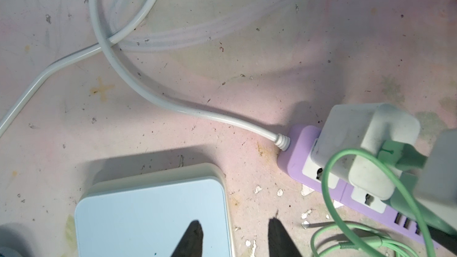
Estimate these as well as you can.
1. how do i move the hand so it points straight at the white charger at <360, 137>, left/right and up/down
Reply in plain English.
For a straight-on approach to the white charger at <360, 137>, shift the end effector 81 millimeters to the right and 11 millimeters up.
2. Do the fingers need to come up or go down in the wrist cam's view to aim at the blue scale at <150, 226>? Reply in plain English.
To point right at the blue scale at <150, 226>, the image-frame shift for the gripper is down.
3. Determine how far the end effector tips are from the purple power strip at <294, 144>. Reply in plain English.
The gap between the jaw tips and the purple power strip at <294, 144> is about 109 millimeters.
4. Find the distance between the blue scale at <150, 226> and the camera. Reply in plain English.
Measured from the camera, the blue scale at <150, 226> is 175 millimeters away.
